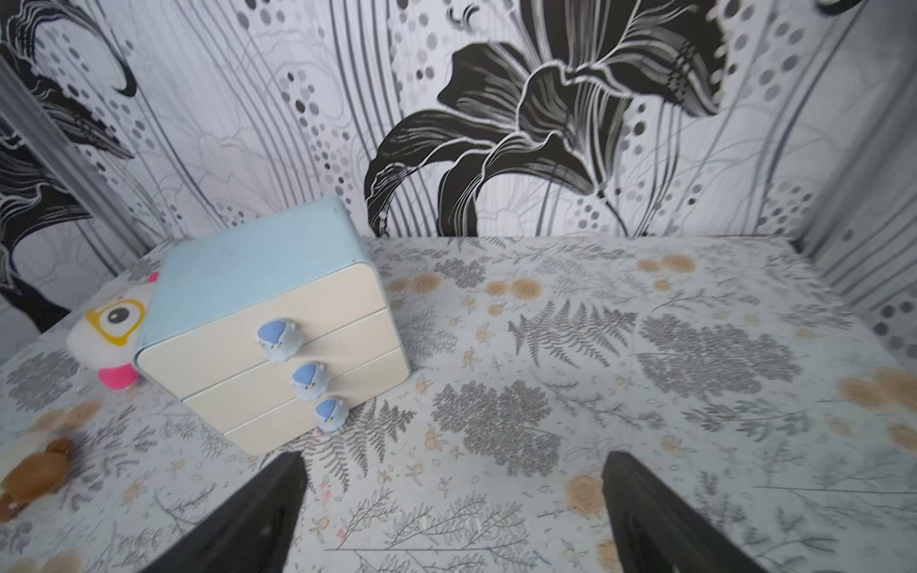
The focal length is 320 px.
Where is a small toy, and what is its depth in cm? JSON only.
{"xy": [278, 335], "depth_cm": 23.7}
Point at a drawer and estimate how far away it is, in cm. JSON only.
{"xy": [240, 398], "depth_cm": 27.3}
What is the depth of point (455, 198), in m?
0.528
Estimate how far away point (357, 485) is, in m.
0.296
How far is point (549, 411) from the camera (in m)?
0.324
